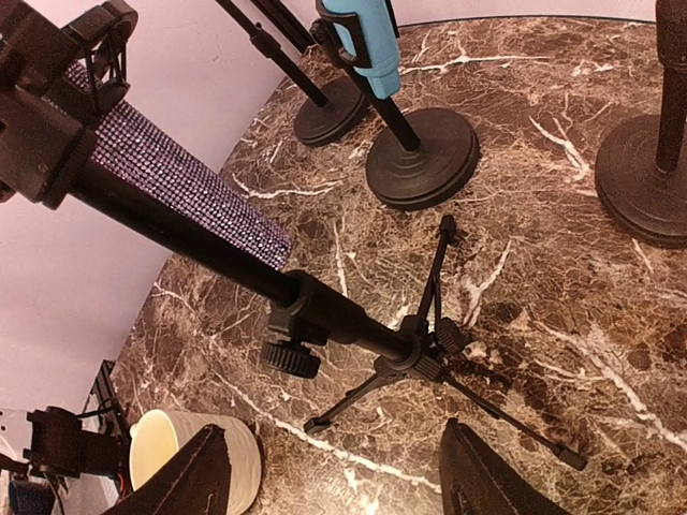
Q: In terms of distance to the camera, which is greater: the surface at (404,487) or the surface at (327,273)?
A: surface at (327,273)
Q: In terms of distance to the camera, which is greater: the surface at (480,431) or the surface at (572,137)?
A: surface at (572,137)
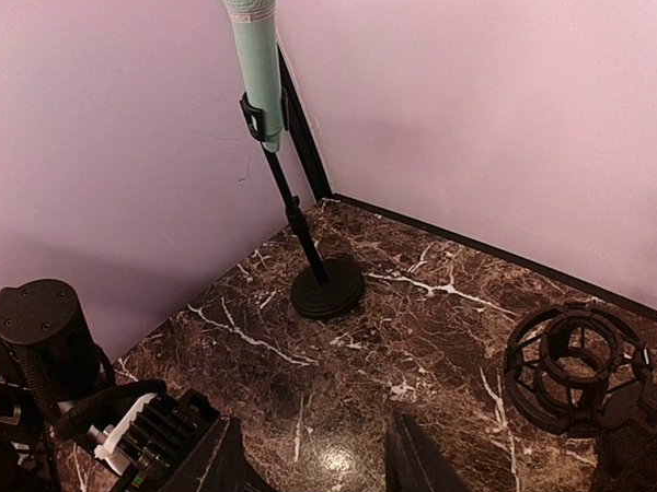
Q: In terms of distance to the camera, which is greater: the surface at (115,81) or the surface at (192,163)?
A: surface at (192,163)
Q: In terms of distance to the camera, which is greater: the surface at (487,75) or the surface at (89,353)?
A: surface at (487,75)
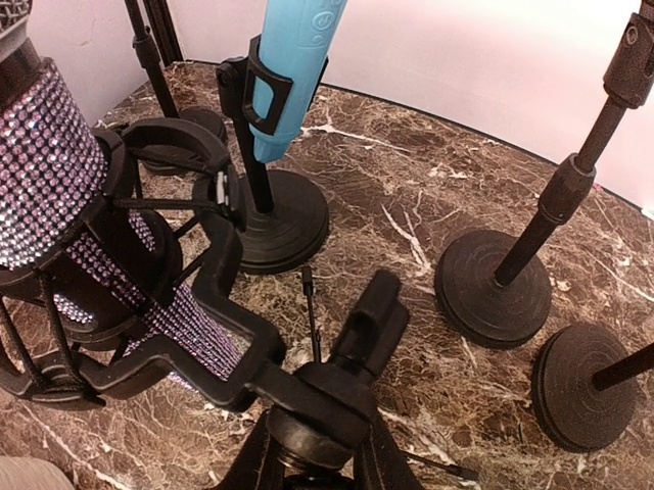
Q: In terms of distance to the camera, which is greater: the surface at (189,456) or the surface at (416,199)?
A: surface at (416,199)
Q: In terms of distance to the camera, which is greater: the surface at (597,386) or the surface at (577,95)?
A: surface at (577,95)
